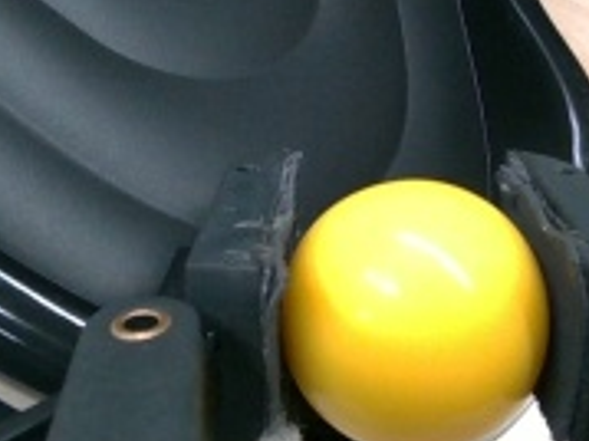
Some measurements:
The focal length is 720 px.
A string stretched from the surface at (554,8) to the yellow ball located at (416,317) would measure 28.1 centimetres.
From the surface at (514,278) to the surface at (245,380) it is 3.3 centimetres.
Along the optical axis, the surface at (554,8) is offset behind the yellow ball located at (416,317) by 23.6 centimetres.
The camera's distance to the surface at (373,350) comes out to 8.0 centimetres.
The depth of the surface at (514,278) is 8.3 centimetres.
